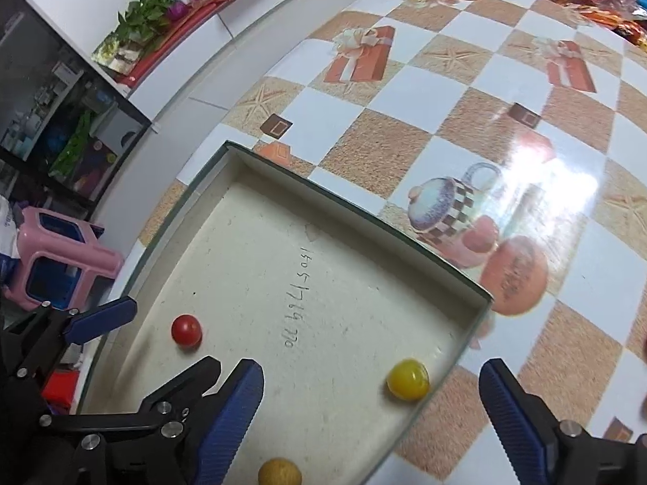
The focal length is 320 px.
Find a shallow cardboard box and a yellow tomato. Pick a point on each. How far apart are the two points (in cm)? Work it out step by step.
Shallow cardboard box: pixel (358, 222), depth ~ 18.8 cm
Yellow tomato: pixel (408, 380), depth ~ 16.0 cm
Difference across the image ~ 9.1 cm
Depth difference = 18.8 - 16.0 = 2.8 cm
Total distance = sqrt(difference across the image**2 + depth difference**2) = sqrt(9.1**2 + 2.8**2) = 9.5 cm
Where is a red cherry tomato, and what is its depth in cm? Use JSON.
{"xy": [187, 330], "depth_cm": 18.7}
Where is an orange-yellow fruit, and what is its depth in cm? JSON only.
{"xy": [280, 478], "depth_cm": 15.3}
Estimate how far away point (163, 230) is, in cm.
19.7
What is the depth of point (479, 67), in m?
0.23
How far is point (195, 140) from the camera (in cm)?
103.2
